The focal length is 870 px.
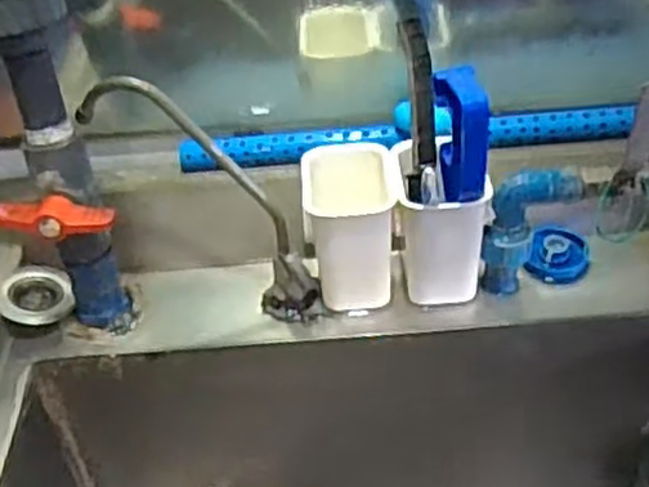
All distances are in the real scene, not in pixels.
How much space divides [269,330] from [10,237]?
24.9 centimetres

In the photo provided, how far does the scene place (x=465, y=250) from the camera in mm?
680

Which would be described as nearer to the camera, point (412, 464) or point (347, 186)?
point (347, 186)

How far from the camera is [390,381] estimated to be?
43.59 inches

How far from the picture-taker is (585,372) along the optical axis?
3.479 feet

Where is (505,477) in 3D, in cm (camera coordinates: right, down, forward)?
(22.1, 28.5, 106.2)

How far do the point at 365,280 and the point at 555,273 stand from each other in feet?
0.542

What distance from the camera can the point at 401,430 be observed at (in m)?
1.094

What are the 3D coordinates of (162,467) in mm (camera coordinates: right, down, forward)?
(-186, 258, 1003)

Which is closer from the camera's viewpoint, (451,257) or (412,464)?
(451,257)

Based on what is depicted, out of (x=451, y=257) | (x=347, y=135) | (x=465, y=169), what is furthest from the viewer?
(x=347, y=135)

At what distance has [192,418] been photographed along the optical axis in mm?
1032

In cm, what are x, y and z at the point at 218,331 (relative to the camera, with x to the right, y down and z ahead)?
(-8.8, 7.3, 71.8)

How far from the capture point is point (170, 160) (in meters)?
0.802

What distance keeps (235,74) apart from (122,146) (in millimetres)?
125

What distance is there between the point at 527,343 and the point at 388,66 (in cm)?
45.3

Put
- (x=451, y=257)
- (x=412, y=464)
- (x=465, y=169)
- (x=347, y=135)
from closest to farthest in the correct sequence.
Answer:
(x=465, y=169), (x=451, y=257), (x=347, y=135), (x=412, y=464)

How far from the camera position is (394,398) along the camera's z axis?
1105 millimetres

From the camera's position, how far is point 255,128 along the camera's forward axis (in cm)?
78.8

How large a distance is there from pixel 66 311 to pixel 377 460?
19.19 inches

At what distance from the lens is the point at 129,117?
0.912 m

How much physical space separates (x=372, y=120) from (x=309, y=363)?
411 millimetres
